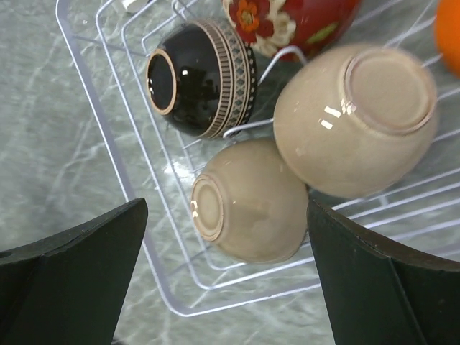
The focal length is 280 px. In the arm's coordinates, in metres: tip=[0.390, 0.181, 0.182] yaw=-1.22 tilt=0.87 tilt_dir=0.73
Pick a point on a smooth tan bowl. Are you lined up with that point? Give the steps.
Smooth tan bowl: at (249, 201)
Where the gripper would land, going straight down: (266, 188)
Offset right in the picture ≈ -0.010 m
Offset up in the picture ≈ -0.010 m
Picture right, in the arm's axes = (cos(yaw), sin(yaw)) = (cos(-1.22), sin(-1.22)) = (0.344, -0.939)
Picture up, in the arm's axes = (-sin(yaw), cos(yaw)) = (0.939, 0.344)
Move = offset right · picture right + offset up · picture up = -0.010 · (0.344, -0.939) + (-0.010) · (0.939, 0.344) = (-0.013, 0.006) m
Target = tip + move = (0.390, 0.181) + (-0.013, 0.006) = (0.377, 0.187) m
Length of the move = √((-0.013)² + 0.006²) = 0.014 m
Lined up (within 0.02 m)? 0.014 < 0.02, so yes
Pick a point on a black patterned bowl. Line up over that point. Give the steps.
Black patterned bowl: at (202, 70)
Where the gripper would land, going straight down: (266, 188)
Offset right in the picture ≈ -0.048 m
Offset up in the picture ≈ 0.089 m
Picture right, in the arm's axes = (cos(yaw), sin(yaw)) = (cos(-1.22), sin(-1.22)) = (0.344, -0.939)
Picture up, in the arm's axes = (-sin(yaw), cos(yaw)) = (0.939, 0.344)
Move = offset right · picture right + offset up · picture up = -0.048 · (0.344, -0.939) + 0.089 · (0.939, 0.344) = (0.067, 0.076) m
Target = tip + move = (0.390, 0.181) + (0.067, 0.076) = (0.457, 0.257) m
Length of the move = √(0.067² + 0.076²) = 0.101 m
Lined up already (within 0.02 m)? 0.101 ≥ 0.02, so no
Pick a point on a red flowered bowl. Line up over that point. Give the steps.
Red flowered bowl: at (272, 25)
Where the gripper would land, going straight down: (266, 188)
Offset right in the picture ≈ 0.003 m
Offset up in the picture ≈ 0.117 m
Picture right, in the arm's axes = (cos(yaw), sin(yaw)) = (cos(-1.22), sin(-1.22)) = (0.344, -0.939)
Picture up, in the arm's axes = (-sin(yaw), cos(yaw)) = (0.939, 0.344)
Move = offset right · picture right + offset up · picture up = 0.003 · (0.344, -0.939) + 0.117 · (0.939, 0.344) = (0.111, 0.037) m
Target = tip + move = (0.390, 0.181) + (0.111, 0.037) = (0.501, 0.218) m
Length of the move = √(0.111² + 0.037²) = 0.117 m
Lined up already (within 0.02 m)? 0.117 ≥ 0.02, so no
